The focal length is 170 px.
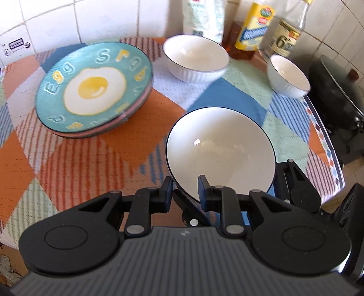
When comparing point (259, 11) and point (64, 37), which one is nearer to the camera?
point (259, 11)

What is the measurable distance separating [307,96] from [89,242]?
526mm

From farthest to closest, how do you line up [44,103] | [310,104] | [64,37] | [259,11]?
[310,104] → [64,37] → [259,11] → [44,103]

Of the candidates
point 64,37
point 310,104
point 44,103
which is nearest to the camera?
point 44,103

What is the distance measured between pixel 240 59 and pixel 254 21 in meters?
0.114

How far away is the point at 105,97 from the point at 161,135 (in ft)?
0.338

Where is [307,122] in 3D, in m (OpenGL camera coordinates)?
(0.286, 0.053, -0.320)

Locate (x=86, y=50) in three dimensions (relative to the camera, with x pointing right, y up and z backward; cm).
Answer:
(-18.4, 17.6, -24.3)

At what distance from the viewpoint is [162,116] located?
0.839 feet

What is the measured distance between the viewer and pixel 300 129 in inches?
12.00

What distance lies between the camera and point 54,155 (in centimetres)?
19.8

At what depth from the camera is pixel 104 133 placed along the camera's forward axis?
0.227 metres

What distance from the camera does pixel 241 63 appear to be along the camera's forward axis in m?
0.364

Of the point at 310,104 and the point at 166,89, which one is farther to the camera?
the point at 310,104

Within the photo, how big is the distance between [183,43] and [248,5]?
0.563ft

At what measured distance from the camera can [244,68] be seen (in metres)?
0.355

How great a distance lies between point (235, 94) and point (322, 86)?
0.982 ft

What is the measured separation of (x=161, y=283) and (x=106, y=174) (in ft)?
0.625

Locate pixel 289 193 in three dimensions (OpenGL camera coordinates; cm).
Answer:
(11.0, -5.1, -14.8)

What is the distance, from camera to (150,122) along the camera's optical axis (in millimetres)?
247

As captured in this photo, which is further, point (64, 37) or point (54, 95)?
point (64, 37)

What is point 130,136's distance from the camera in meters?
0.232

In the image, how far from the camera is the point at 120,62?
0.855ft
